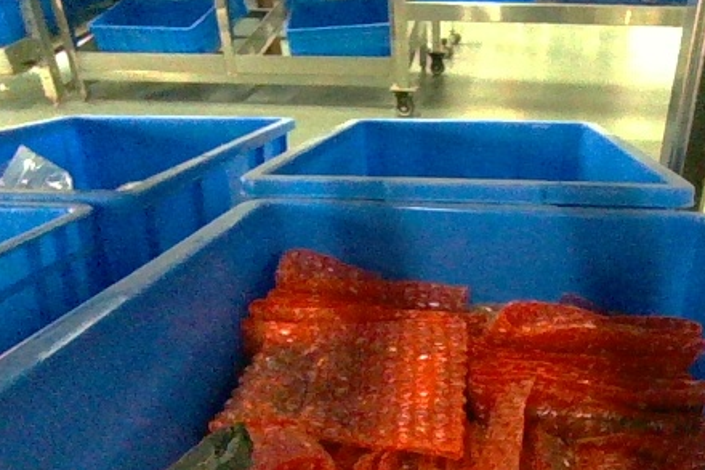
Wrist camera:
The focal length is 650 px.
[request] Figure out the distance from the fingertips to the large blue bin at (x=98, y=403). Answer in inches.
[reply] 9.7 in
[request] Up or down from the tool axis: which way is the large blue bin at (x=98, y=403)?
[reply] down
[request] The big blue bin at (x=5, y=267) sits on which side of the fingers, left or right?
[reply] left
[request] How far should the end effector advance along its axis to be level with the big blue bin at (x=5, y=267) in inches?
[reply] 10.7 in
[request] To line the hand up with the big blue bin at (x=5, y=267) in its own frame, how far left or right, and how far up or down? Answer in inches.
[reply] left: 11.2 in, down: 4.4 in
